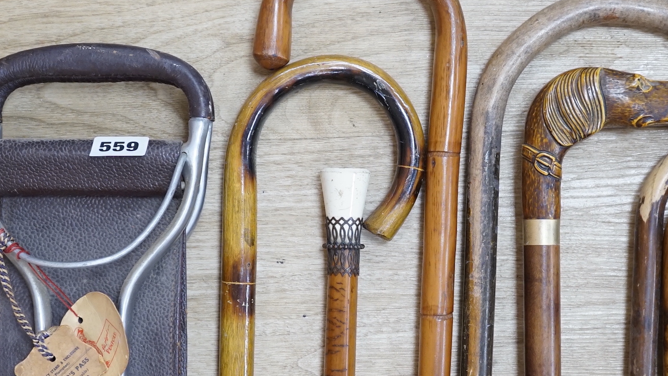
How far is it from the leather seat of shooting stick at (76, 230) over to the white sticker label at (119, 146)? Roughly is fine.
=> Around 74 mm.
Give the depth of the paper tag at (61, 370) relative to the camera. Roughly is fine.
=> The camera is 651 mm from the paper tag at (61, 370).
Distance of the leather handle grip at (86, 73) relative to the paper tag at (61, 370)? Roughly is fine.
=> About 222 mm apart.
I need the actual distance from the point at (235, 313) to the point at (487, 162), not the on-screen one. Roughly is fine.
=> 223 mm
